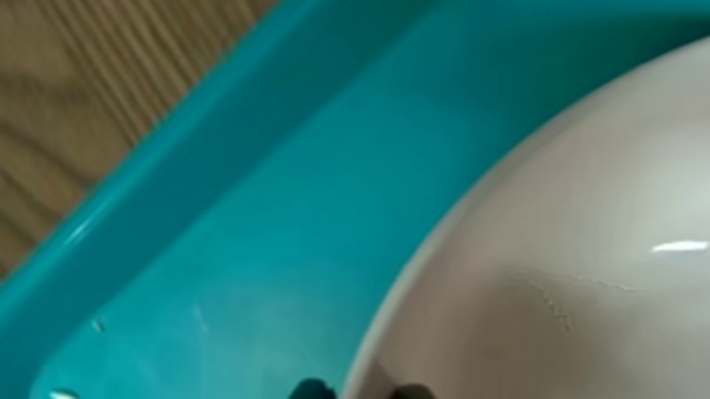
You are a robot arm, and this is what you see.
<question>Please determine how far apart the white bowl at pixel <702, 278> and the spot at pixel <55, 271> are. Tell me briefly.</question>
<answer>Roughly 12.1 cm.</answer>
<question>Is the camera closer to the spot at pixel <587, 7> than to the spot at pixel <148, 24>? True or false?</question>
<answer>true</answer>
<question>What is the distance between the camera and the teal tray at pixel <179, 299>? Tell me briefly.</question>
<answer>Depth: 14.9 cm.</answer>
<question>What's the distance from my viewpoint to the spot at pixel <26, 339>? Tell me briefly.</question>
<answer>The camera is 15.3 cm from the spot at pixel <26, 339>.</answer>
